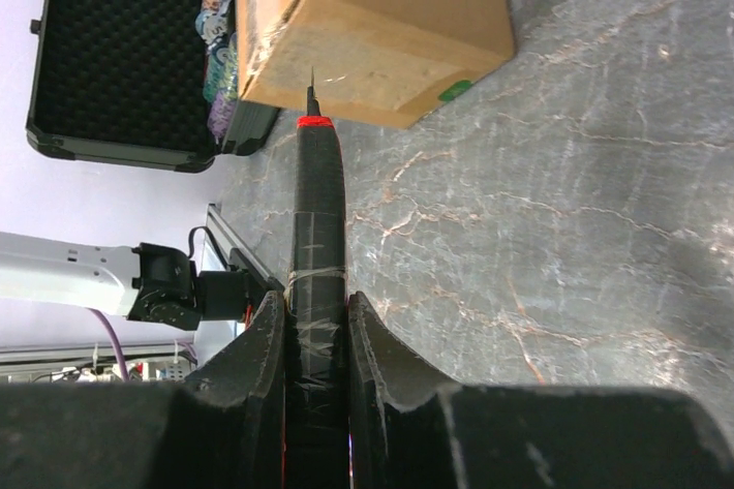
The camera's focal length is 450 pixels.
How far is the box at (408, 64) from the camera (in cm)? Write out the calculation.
True size ~ 13.8 cm
Endpoints: (240, 64), (500, 64)
Apparent size = 500 - 240 = 260 px
Distance = focal length * true size / apparent size = 450 * 13.8 / 260 = 23.9 cm
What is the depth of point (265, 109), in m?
0.506
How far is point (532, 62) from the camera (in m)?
0.218
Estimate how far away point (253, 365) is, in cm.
8.5
